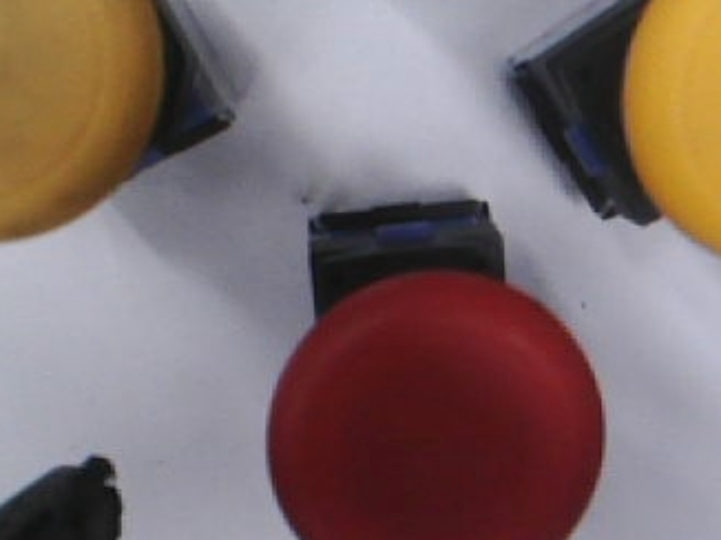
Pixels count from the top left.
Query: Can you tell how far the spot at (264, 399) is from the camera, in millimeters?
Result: In camera coordinates, the spot at (264, 399) has a depth of 199 mm.
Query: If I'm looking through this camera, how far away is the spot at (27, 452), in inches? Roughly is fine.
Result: The z-distance from the camera to the spot at (27, 452) is 8 in.
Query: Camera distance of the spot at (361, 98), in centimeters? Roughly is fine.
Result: Looking through the camera, the spot at (361, 98) is about 19 cm away.
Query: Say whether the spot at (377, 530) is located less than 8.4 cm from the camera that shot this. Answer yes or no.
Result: No.
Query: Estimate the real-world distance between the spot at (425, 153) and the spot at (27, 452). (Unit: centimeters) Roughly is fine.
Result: The spot at (27, 452) lies at a distance from the spot at (425, 153) of about 9 cm.
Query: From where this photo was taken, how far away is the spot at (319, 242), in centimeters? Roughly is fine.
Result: From the lens, the spot at (319, 242) is about 17 cm away.
